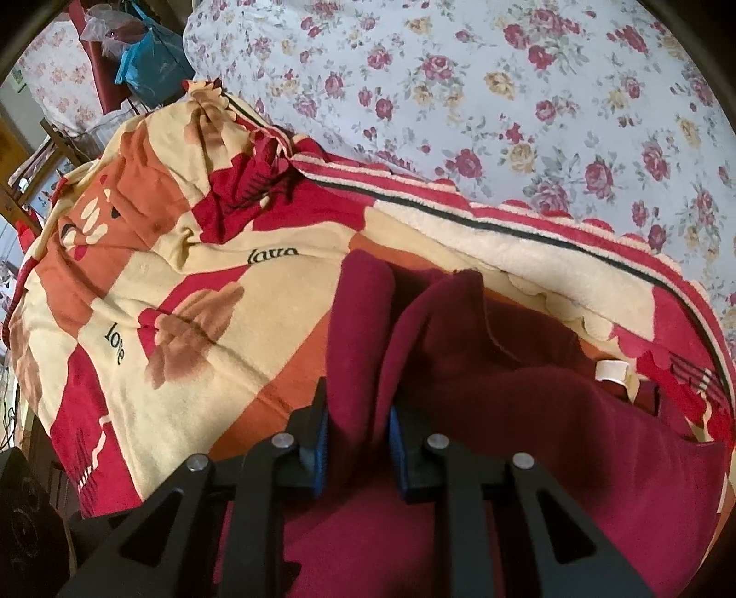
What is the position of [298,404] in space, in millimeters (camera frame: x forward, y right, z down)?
(161, -34, 53)

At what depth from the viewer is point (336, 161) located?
26.2 centimetres

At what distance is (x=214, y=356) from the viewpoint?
0.177 metres

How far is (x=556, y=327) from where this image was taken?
0.468 feet

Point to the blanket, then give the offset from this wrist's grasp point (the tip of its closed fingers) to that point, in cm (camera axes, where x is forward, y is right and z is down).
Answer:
(184, 295), offset (11.4, -17.1, -5.6)

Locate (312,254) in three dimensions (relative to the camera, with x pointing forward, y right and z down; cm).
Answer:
(21.9, -3.4, -4.8)

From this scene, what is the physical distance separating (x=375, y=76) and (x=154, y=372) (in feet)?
1.104

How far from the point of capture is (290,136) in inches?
10.76

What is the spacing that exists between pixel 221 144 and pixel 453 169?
0.277m

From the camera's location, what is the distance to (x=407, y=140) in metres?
0.215

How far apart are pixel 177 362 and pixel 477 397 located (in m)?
0.210

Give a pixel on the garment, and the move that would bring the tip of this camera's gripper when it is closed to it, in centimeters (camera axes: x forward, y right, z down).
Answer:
(528, 414), offset (-2.3, 7.8, 0.9)

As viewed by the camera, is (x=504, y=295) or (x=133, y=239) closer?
(x=504, y=295)

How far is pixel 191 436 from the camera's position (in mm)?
157

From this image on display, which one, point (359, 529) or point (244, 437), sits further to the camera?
point (244, 437)

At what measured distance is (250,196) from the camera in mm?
274

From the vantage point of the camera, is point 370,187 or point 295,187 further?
point 295,187

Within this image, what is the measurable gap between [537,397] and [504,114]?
0.656 ft

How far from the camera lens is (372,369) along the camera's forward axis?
0.099 metres

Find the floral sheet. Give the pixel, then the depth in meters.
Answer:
(528, 115), 0.141 meters
